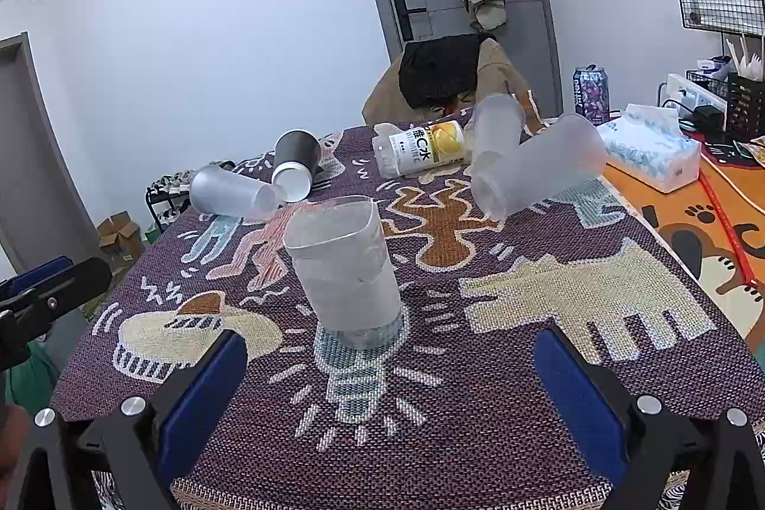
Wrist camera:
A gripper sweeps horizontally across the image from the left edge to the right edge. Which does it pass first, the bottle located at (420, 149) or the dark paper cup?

the dark paper cup

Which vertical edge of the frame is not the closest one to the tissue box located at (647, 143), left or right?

left

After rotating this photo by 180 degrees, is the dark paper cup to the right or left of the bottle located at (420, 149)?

right

